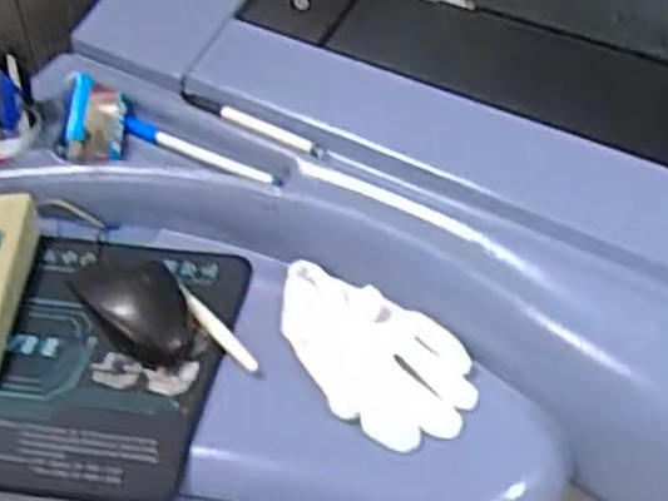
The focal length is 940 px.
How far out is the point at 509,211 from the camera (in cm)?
58.9

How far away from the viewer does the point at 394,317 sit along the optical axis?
2.013 feet

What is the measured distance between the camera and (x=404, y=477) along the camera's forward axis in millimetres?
543

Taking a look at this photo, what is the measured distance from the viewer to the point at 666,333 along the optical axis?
549 millimetres

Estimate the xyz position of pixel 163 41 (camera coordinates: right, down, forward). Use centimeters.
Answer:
(-21.8, -26.6, 119.9)

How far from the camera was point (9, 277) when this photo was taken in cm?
63.9

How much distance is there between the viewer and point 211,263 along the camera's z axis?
0.66m

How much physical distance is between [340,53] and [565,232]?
0.720ft

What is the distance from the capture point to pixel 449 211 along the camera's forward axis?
610 mm

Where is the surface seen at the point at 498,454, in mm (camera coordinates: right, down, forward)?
(98, 122, 563)

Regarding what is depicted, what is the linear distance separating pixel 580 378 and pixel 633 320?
1.99 inches

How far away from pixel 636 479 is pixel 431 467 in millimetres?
125

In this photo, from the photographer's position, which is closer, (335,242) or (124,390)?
(124,390)

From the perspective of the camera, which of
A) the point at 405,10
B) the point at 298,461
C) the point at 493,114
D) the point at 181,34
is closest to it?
the point at 298,461

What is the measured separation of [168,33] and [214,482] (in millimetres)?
766

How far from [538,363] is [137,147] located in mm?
335

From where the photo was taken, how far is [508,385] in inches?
23.40

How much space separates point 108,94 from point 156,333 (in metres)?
0.22

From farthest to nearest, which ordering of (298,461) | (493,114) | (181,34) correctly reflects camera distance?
(181,34)
(493,114)
(298,461)

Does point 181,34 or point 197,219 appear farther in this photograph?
point 181,34

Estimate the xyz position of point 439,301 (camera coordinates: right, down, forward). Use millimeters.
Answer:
(69, 33, 617)

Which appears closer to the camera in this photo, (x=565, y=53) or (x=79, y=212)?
(x=565, y=53)

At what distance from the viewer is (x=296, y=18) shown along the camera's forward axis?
71.8cm
